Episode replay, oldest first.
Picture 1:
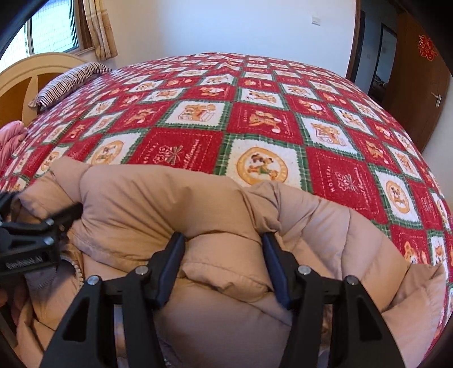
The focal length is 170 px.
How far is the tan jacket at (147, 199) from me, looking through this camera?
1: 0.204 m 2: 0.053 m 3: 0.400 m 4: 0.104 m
4
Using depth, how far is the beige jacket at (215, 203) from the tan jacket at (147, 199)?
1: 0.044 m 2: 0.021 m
1
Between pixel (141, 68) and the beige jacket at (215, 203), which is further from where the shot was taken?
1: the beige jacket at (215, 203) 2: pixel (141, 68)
2
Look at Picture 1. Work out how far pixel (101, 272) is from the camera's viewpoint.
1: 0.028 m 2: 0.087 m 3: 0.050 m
2
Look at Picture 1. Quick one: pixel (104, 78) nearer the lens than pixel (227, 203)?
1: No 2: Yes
1
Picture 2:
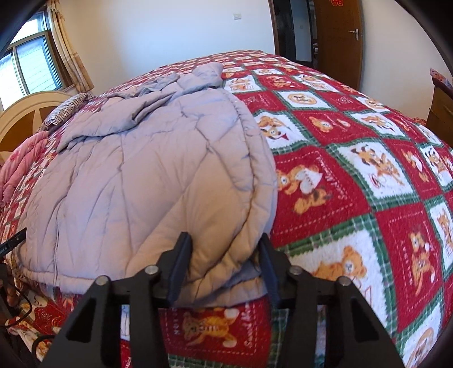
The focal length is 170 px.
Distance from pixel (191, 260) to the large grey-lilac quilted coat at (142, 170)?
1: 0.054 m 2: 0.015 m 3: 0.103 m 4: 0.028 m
3
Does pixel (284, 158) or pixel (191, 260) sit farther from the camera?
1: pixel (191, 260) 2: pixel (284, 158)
2
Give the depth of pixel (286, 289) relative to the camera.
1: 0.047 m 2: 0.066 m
2
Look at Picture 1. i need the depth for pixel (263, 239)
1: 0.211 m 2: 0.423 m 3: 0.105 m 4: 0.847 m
3
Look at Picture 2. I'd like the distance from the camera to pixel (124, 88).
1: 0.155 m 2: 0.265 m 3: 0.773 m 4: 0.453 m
3
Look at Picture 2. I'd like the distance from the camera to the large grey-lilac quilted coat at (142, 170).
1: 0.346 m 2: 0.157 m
2
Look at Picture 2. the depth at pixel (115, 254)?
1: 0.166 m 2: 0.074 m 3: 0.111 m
3
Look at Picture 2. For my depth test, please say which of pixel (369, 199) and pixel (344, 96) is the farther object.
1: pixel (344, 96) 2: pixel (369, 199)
1
